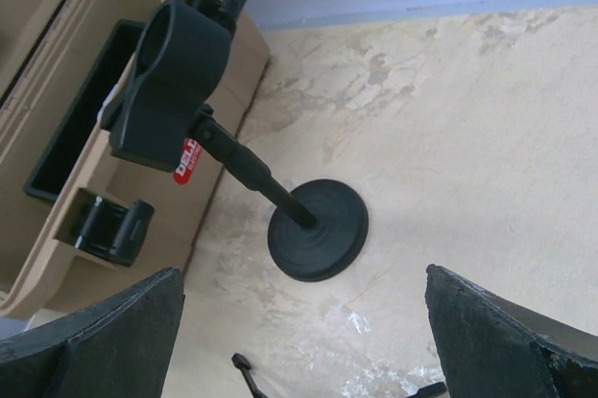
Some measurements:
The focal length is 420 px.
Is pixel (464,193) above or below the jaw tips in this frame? above
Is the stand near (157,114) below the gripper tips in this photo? no
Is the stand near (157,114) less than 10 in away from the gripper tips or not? yes
